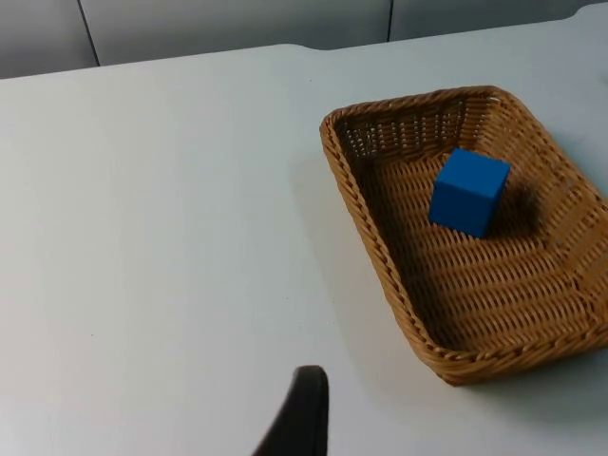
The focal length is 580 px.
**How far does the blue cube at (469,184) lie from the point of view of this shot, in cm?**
About 50 centimetres

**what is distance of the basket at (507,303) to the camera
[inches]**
About 19 inches

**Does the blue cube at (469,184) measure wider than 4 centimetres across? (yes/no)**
Yes

